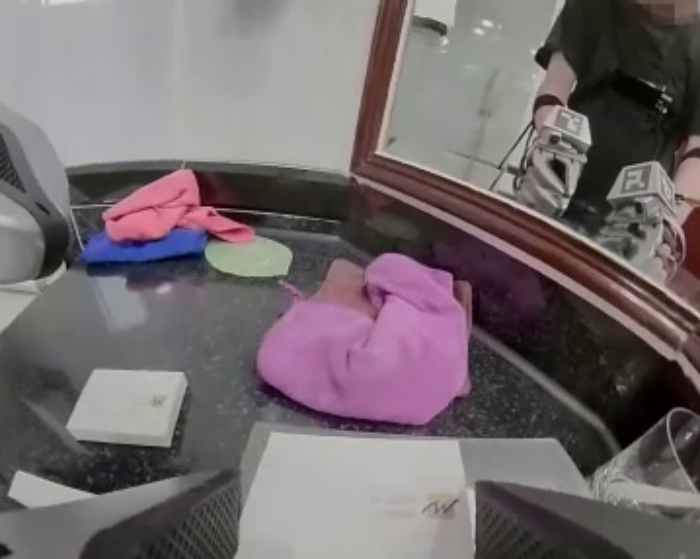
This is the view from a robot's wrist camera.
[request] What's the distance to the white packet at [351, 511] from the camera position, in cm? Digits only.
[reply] 9.0
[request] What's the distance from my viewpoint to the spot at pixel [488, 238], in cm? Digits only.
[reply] 26.1
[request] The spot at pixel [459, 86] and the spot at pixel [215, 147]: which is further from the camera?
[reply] spot at pixel [215, 147]
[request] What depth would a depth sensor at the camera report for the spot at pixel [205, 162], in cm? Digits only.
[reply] 37.4
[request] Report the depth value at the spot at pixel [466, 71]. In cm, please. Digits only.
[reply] 25.6
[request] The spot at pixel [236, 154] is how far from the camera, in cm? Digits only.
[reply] 37.1
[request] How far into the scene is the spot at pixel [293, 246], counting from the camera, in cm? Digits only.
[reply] 39.8
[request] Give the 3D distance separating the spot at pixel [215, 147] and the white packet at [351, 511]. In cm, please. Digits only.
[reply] 42.1
